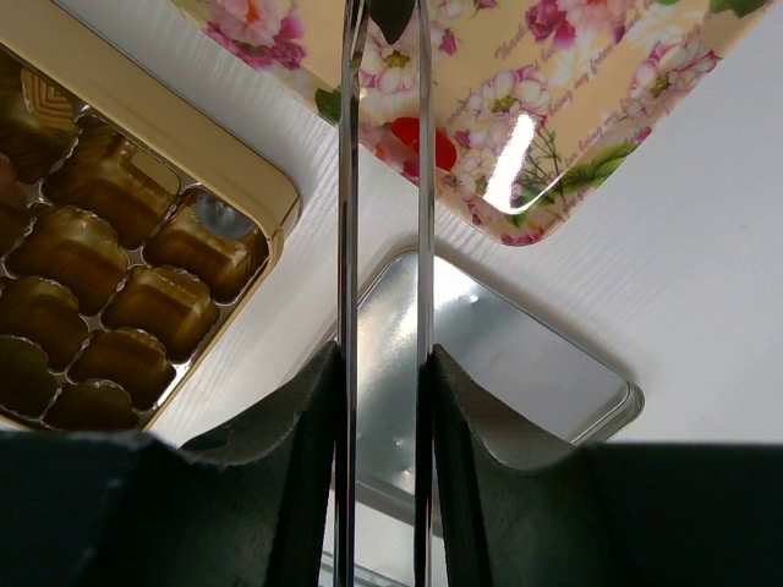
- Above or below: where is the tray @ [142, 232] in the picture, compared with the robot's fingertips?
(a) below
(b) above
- (b)
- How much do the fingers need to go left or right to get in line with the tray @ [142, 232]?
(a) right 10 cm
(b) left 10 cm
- (b)
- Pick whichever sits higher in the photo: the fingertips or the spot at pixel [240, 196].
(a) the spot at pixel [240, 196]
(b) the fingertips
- (a)
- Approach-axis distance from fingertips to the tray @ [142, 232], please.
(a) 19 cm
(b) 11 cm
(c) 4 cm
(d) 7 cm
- (d)
